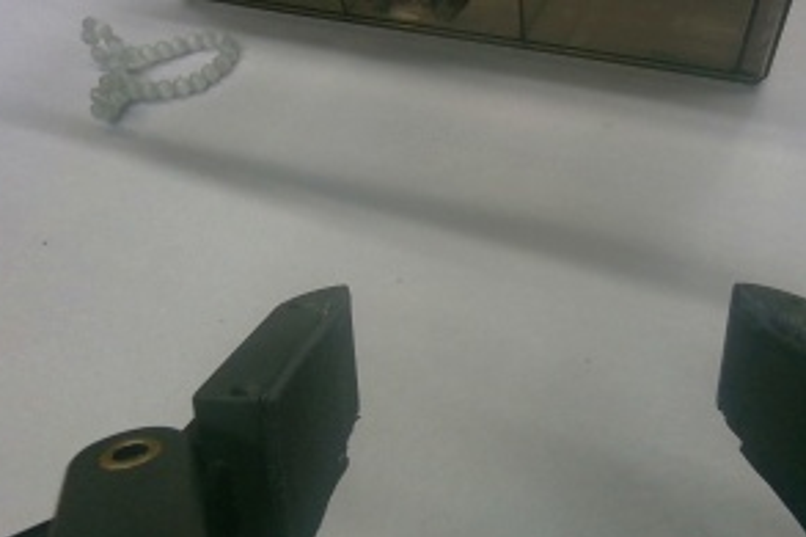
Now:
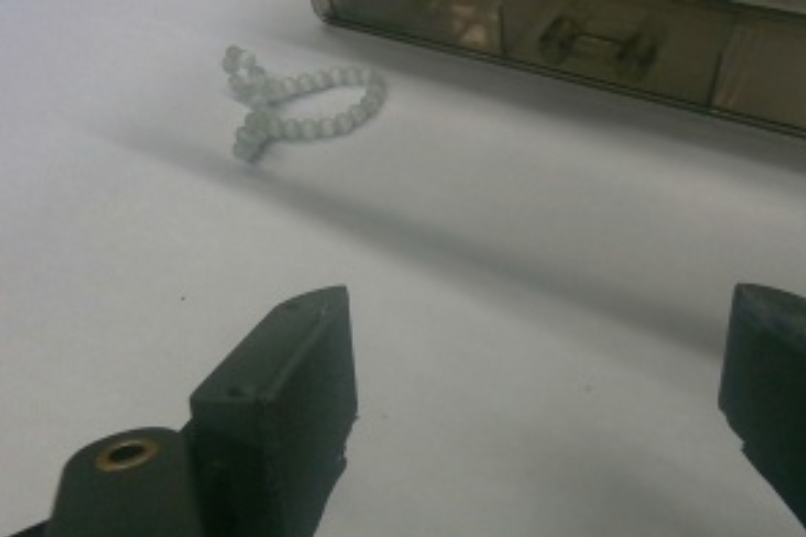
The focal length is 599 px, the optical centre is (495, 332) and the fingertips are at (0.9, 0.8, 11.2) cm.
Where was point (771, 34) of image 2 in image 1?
out of view
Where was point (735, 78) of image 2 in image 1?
[539, 12]
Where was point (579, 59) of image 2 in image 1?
[402, 6]
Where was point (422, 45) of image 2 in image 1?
[272, 9]
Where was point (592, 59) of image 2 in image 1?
[414, 5]
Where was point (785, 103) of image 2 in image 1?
[585, 31]
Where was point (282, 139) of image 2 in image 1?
[141, 101]
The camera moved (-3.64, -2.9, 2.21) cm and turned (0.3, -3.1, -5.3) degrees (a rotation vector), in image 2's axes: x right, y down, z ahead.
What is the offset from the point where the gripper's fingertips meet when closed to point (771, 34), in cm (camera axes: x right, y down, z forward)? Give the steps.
In image 1: out of view, so can't triangulate
Estimated depth ≈ 16.4 cm
Right of the camera = (x - centre x) × depth / focal length = (771 - 495) × 16.4 / 599 = 7.6 cm
Down from the camera = (y - centre y) × depth / focal length = (34 - 332) × 16.4 / 599 = -8.2 cm
From the fingertips = (right, down, depth) - fingertips = (7.6, -8.2, 16.4) - (0.9, 0.8, 11.2) = (6.7, -9.0, 5.2) cm
Between the fingers? no
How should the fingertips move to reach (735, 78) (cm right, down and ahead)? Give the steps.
In image 1: (539, 12)
Lens distortion: small
Corrected for the turn = (539, 12) rotated by (-0.3, 3.1, 5.3) degrees = (601, 21)
Shift in x = 601 - 735 = -134 px
Pixels from centre = 601 - 495 = 106 px
Depth = (focal length × move right - pixels from centre × move ahead) / shift = (599 × (-3.64) - 106 × 2.21) / (-134) = (-2180.36 - 234.26) / (-134) = -2414.62 / (-134) = 18.0 cm
Right of the camera = (x - centre x) × depth / focal length = (735 - 495) × 18.0 / 599 = 7.2 cm
Down from the camera = (y - centre y) × depth / focal length = (78 - 332) × 18.0 / 599 = -7.6 cm
From the fingertips = (right, down, depth) - fingertips = (7.2, -7.6, 18.0) - (0.9, 0.8, 11.2) = (6.3, -8.4, 6.8) cm
Between the fingers? no
